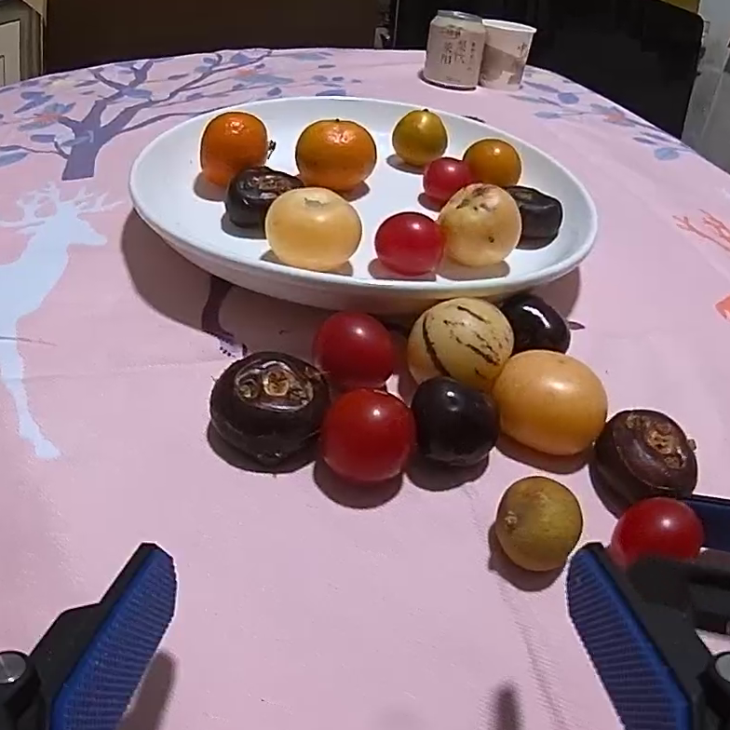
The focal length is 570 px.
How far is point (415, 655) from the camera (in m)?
0.146
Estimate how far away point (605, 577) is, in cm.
9.9
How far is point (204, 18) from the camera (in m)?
1.114
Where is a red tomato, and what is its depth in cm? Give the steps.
Pixel: (370, 425)
Opposite edges: (321, 436), (414, 436)
Apparent size = 414 - 321 = 93 px
Real size: about 2.9 cm
Depth = focal length * real size / apparent size = 570 * 2.9 / 93 = 17.8 cm
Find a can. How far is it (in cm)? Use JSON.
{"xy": [458, 34], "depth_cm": 54.1}
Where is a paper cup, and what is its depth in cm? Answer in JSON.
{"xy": [505, 55], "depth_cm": 57.8}
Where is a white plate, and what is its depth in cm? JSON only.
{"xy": [173, 198], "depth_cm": 29.1}
